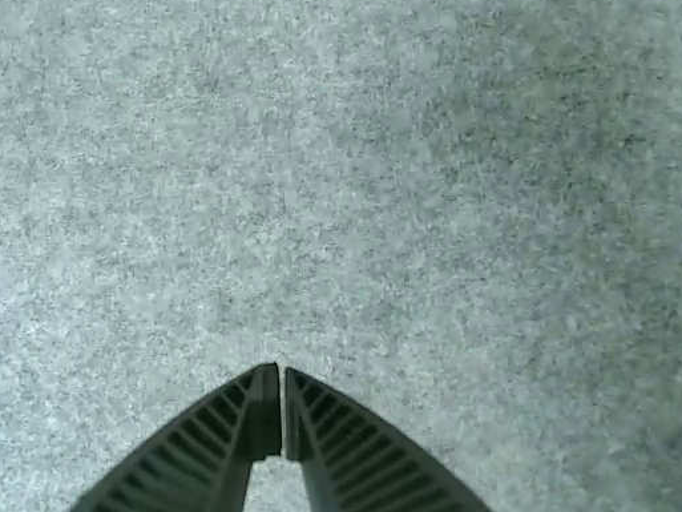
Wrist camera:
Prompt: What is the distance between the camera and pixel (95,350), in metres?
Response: 0.243 m

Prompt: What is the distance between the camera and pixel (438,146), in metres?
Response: 0.240 m

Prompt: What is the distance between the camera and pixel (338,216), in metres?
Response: 0.239 m

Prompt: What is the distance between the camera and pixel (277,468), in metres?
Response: 0.253 m

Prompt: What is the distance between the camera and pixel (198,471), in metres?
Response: 0.095 m

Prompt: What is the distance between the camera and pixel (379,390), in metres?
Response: 0.250 m

